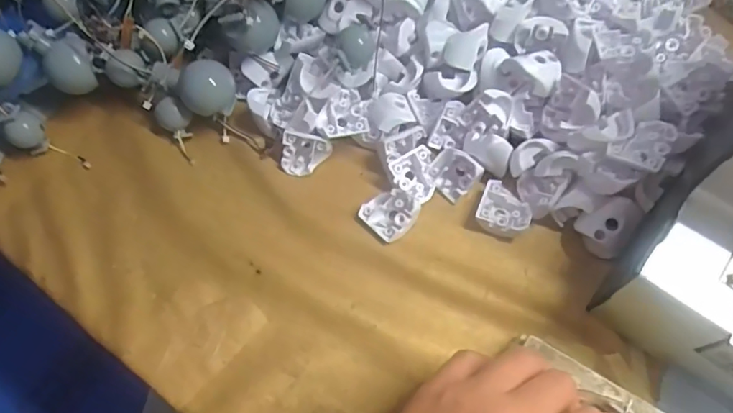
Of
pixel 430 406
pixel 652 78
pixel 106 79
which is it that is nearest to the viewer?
pixel 430 406

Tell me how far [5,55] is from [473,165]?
1.025 ft

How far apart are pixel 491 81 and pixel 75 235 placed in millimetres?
296

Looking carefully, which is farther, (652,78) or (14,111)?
(14,111)

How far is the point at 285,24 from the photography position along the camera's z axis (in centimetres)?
38.8

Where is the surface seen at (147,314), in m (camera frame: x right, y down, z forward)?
(-0.136, 0.067, 0.339)

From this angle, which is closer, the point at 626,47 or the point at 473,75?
the point at 626,47

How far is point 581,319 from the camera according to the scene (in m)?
0.32

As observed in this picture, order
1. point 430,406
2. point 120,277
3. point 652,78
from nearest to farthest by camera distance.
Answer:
point 430,406 → point 652,78 → point 120,277

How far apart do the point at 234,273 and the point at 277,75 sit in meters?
0.14

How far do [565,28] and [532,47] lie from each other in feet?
0.07

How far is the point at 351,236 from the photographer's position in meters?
0.35

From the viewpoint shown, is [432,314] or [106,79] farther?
[106,79]

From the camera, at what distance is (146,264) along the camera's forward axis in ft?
1.15

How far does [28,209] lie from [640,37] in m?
0.42

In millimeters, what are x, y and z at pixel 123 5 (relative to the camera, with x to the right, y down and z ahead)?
(-169, -140, 379)

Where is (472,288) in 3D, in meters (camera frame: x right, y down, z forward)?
(0.065, 0.050, 0.333)

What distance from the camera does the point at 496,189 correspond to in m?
0.35

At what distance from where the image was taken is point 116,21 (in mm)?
380

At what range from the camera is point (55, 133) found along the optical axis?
1.342 feet

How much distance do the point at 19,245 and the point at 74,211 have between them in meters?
0.04

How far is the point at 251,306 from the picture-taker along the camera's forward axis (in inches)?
13.28

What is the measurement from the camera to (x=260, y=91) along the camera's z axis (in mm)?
386
